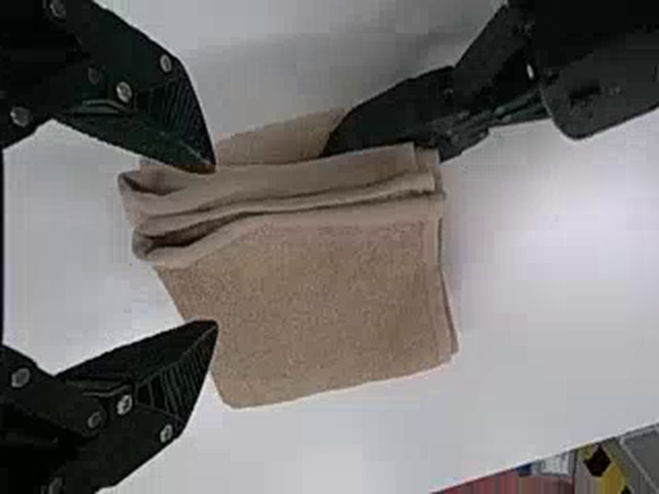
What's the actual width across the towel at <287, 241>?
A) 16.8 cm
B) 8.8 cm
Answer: A) 16.8 cm
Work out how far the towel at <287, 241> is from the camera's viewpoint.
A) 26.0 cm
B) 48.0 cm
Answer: A) 26.0 cm
